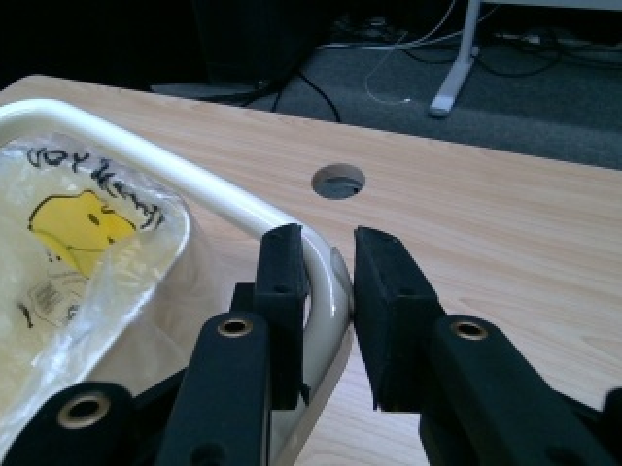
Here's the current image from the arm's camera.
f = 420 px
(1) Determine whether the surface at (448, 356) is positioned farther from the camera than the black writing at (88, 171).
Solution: No
